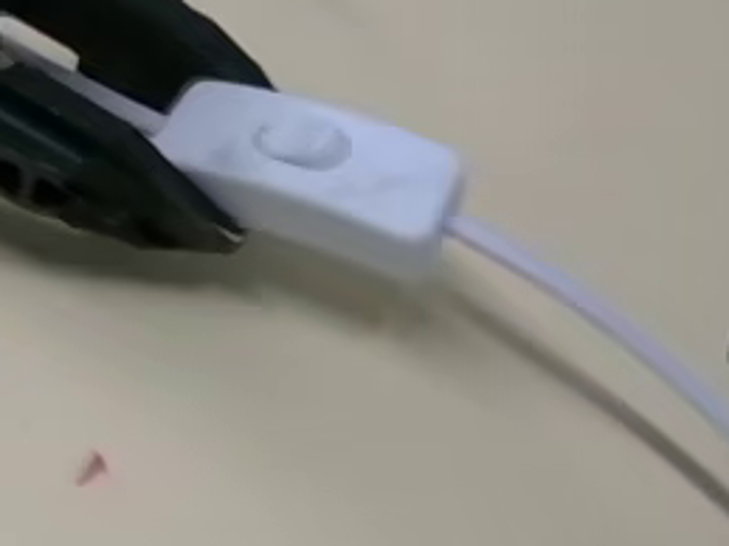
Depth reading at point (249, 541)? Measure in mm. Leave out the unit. 190
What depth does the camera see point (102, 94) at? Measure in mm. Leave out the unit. 225
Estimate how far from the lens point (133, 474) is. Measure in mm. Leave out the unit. 195
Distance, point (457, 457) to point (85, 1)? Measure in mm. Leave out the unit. 118
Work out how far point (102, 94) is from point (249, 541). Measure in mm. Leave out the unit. 96
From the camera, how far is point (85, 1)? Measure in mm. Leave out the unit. 225
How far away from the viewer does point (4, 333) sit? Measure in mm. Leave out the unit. 210
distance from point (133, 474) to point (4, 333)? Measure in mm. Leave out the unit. 41
